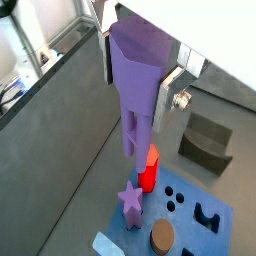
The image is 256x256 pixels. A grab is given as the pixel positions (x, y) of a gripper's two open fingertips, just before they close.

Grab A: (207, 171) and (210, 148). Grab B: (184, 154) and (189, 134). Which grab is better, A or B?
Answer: A

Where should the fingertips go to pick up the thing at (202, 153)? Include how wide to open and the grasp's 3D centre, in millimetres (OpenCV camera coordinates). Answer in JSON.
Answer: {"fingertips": [[199, 168], [205, 147]], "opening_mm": 54, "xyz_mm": [211, 58, 421]}

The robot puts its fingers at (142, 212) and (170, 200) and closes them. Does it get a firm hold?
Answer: No

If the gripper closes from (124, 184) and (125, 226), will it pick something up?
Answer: Yes

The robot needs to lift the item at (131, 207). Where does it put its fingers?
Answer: [[114, 207], [148, 199]]

